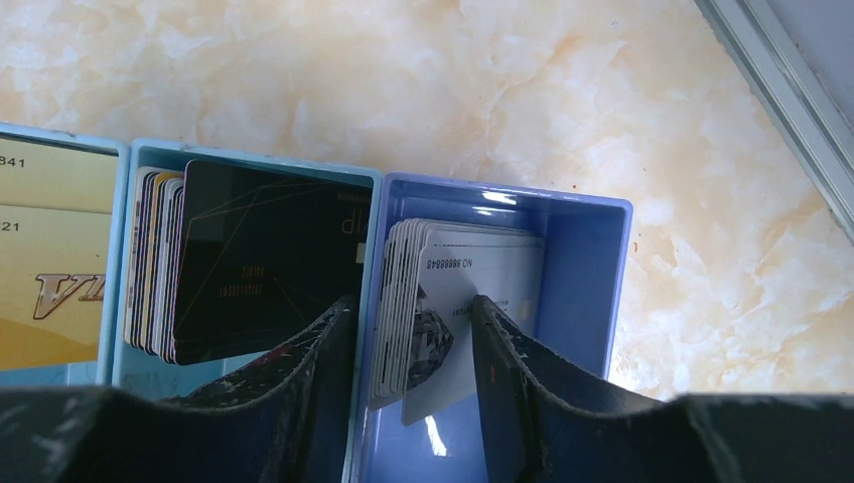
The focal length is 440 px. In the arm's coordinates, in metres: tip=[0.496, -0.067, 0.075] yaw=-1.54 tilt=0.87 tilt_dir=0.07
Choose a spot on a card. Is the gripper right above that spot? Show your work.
Card: pixel (54, 240)
Where the gripper would land: (415, 304)
Offset right in the picture ≈ -0.115 m
Offset up in the picture ≈ 0.021 m
Picture right, in the arm's axes = (cos(yaw), sin(yaw)) = (cos(-1.54), sin(-1.54)) = (0.031, -1.000)
Picture up, in the arm's axes = (-sin(yaw), cos(yaw)) = (1.000, 0.031)
Move = offset right × picture right + offset up × picture up = -0.115 × (0.031, -1.000) + 0.021 × (1.000, 0.031) = (0.017, 0.116) m
Target = tip + move = (0.496, -0.067) + (0.017, 0.116) = (0.513, 0.049) m
Length of the move = √(0.017² + 0.116²) = 0.117 m
Lined up (within 0.02 m)? 0.117 ≥ 0.02, so no
